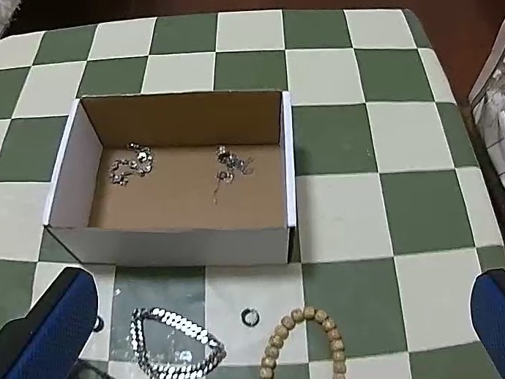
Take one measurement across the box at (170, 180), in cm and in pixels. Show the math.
Actual size ≈ 13.5 cm
Edges: (169, 93), (171, 264)
Size in the image = √((171 − 169)² + (264 − 93)²) = 171 px
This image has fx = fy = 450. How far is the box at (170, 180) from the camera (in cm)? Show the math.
Distance = focal length × actual size / size in the image = 450 × 13.5 / 171 = 35.5 cm
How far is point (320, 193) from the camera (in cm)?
38.1
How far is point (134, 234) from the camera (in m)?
0.29
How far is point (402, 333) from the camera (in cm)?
31.1
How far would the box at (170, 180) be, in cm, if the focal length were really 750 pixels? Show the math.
Distance = focal length × actual size / size in the image = 750 × 13.5 / 171 = 59.2 cm
